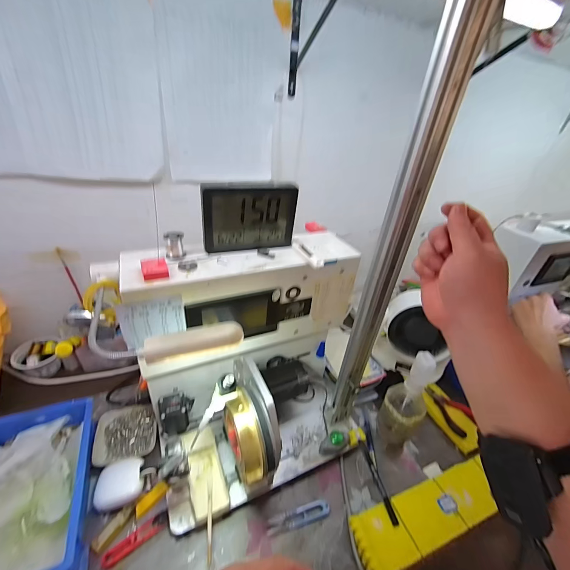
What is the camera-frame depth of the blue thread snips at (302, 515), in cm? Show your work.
Opposite edges: (267, 529), (329, 506)
True size parallel to the image plane: about 10.5 cm
Size in pixels = sqrt((329 - 267)^2 + (529 - 506)^2) = 66 px
Focal length: about 280 px
Distance = focal length * true size / size in pixels = 280 * 10.5 / 66 = 44.5 cm
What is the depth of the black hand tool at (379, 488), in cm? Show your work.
Opposite edges: (360, 441), (396, 526)
True size parallel to the image plane: about 15.3 cm
Size in pixels = sqrt((396 - 360)^2 + (526 - 441)^2) = 92 px
Distance = focal length * true size / size in pixels = 280 * 15.3 / 92 = 46.6 cm
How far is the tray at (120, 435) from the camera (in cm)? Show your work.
Opposite edges: (94, 435), (157, 435)
True size parallel to the image plane: about 11.3 cm
Size in pixels = 157 - 94 = 63 px
Distance = focal length * true size / size in pixels = 280 * 11.3 / 63 = 50.2 cm
